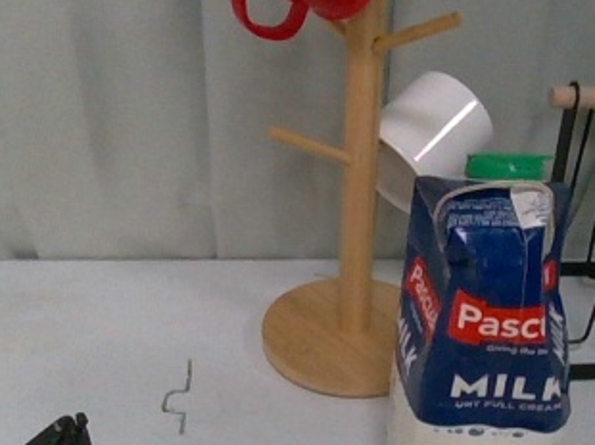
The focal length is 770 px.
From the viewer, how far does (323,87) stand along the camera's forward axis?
1.717ft

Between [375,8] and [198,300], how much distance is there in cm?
26.6

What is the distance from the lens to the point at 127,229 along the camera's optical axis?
595 millimetres

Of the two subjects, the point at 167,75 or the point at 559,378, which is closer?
the point at 559,378

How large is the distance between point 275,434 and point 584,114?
29.4 cm

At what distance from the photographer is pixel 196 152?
0.56 metres

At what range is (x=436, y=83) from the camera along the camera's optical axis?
1.576 ft

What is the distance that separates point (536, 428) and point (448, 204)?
9.8 centimetres

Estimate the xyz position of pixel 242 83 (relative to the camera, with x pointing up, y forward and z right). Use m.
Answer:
(0.092, 0.518, -0.036)

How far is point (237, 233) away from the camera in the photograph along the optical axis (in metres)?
0.60

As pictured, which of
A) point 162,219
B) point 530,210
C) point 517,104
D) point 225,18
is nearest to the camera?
point 530,210

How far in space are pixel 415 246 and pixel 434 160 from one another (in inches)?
5.56

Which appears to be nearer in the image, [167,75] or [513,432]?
[513,432]

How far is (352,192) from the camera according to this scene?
46.5 centimetres

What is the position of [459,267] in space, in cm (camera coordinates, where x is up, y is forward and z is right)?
(-1.6, 26.8, 5.7)

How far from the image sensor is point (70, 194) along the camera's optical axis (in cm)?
57.4

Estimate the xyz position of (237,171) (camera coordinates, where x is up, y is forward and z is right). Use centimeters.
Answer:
(3.6, 55.8, -4.3)

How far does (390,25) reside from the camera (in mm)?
500

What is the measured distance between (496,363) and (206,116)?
32.0 centimetres

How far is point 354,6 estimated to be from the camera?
1.274 feet

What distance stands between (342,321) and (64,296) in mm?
216

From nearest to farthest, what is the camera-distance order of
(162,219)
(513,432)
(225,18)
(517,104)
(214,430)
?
(513,432) < (214,430) < (225,18) < (517,104) < (162,219)

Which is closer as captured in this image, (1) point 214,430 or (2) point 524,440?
(2) point 524,440
